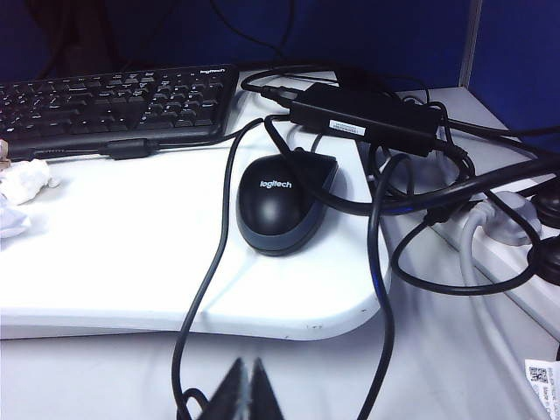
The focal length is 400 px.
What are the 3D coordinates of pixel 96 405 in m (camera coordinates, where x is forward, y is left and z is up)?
(0.231, 0.109, -0.114)

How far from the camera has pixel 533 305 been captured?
0.25 meters

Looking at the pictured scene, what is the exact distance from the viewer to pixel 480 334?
0.25m

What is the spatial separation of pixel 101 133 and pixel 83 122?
0.106ft

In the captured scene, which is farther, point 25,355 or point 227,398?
point 25,355

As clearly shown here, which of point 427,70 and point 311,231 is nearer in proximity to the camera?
point 311,231

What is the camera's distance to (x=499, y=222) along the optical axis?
271 millimetres

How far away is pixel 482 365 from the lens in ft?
0.78

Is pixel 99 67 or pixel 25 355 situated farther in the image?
pixel 99 67

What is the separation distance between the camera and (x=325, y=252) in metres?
0.24

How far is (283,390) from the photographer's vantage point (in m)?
0.23

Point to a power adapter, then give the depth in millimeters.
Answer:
(367, 118), 350 millimeters

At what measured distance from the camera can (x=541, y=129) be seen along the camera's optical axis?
1.416 feet

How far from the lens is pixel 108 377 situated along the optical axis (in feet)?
0.81

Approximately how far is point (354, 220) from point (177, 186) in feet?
0.48

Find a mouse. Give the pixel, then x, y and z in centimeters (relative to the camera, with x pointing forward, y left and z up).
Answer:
(282, 200), at (23.4, 0.2, 0.5)

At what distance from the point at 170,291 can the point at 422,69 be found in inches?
20.69

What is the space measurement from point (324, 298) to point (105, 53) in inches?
17.42

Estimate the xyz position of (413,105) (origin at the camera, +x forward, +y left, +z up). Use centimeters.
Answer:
(38.1, -12.2, 9.8)
